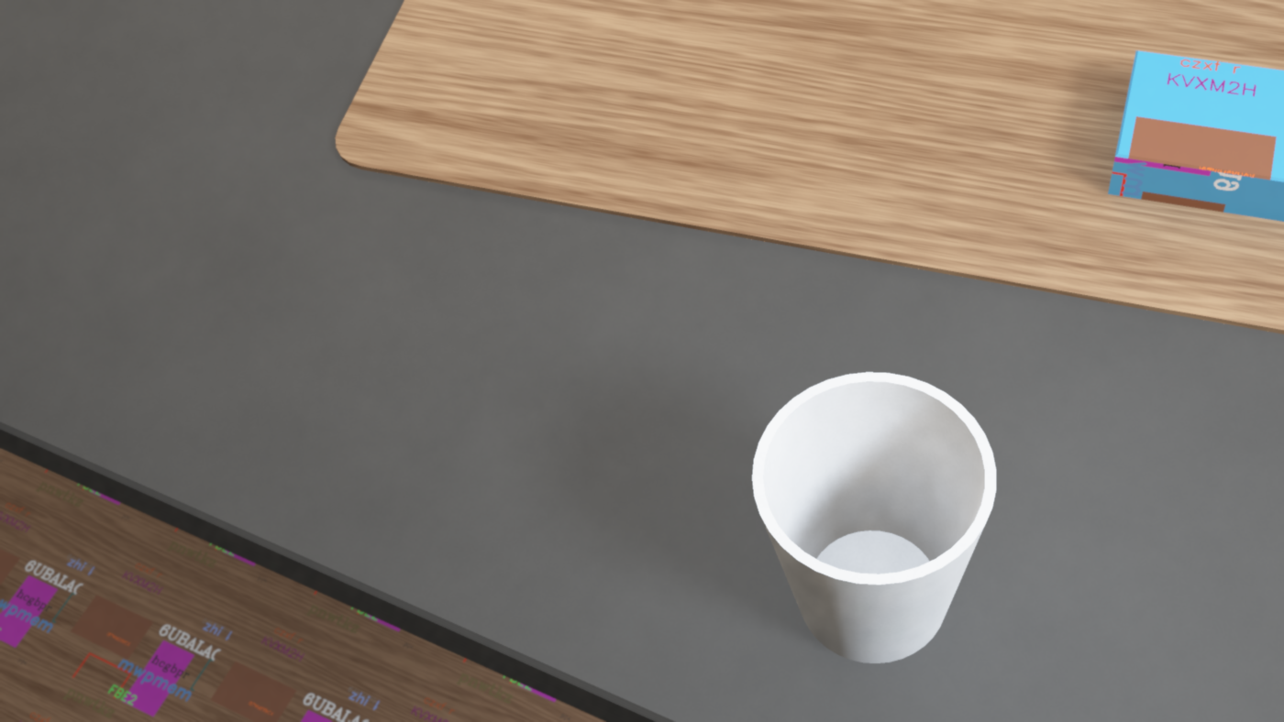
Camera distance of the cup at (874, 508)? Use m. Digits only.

0.526

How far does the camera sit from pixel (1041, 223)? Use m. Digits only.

0.596

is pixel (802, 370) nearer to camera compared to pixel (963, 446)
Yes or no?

no

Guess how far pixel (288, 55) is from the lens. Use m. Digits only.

0.690

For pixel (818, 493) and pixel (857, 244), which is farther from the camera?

pixel (857, 244)

